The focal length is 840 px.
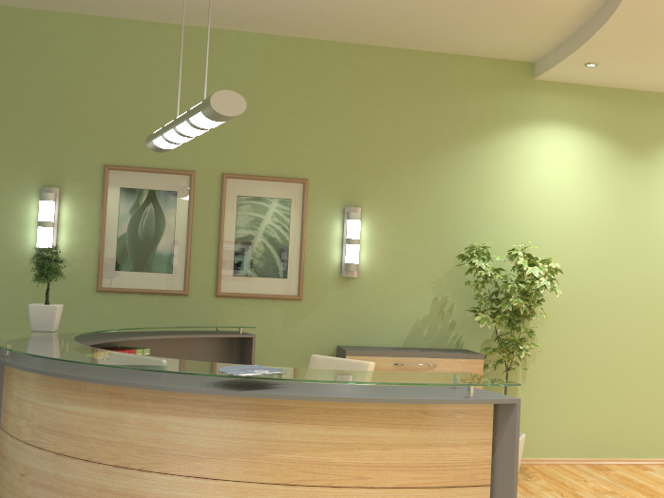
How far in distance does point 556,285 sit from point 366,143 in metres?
1.96

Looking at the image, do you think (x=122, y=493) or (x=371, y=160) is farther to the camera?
(x=371, y=160)

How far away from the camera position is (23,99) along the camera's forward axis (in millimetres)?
6664

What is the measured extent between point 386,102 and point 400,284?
154cm

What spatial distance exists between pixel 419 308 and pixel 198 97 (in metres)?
2.51

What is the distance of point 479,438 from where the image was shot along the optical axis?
329 centimetres

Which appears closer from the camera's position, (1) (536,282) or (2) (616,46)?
(2) (616,46)

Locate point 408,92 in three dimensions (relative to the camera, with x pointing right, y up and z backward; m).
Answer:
(0.65, 1.33, -7.12)

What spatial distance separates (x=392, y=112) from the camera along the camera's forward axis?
23.3ft

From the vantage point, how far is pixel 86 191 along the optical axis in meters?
6.71

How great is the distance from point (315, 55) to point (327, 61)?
0.10 meters

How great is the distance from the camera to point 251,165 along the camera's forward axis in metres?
6.91

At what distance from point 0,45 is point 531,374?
5062mm

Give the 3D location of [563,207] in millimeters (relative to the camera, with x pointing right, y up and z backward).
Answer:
(2040, 364, -7302)

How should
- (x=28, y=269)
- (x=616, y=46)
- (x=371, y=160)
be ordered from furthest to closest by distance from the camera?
(x=371, y=160) → (x=28, y=269) → (x=616, y=46)

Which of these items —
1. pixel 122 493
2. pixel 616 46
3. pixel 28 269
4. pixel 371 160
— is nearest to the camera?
pixel 122 493

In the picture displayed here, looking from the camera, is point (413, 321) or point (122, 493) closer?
point (122, 493)

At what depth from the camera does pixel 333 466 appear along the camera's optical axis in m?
3.20

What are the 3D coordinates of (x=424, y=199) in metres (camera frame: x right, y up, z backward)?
(0.78, 0.42, -7.12)

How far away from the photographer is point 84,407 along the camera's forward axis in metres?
3.54

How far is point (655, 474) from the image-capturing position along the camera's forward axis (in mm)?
6940

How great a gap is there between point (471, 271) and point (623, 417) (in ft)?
6.72

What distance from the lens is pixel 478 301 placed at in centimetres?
692
